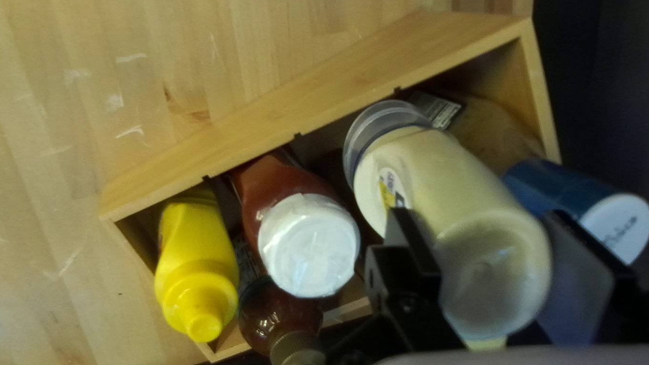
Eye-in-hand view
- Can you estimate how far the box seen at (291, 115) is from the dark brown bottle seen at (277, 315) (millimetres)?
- approximately 124 millimetres
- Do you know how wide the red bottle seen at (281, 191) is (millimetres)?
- approximately 50 millimetres
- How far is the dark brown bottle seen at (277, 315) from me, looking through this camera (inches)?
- approximately 12.0 inches
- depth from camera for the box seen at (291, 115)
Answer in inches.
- approximately 12.2 inches
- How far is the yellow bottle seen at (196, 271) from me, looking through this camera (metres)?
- approximately 0.261 metres
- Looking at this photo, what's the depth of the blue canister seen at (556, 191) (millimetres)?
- approximately 227 millimetres
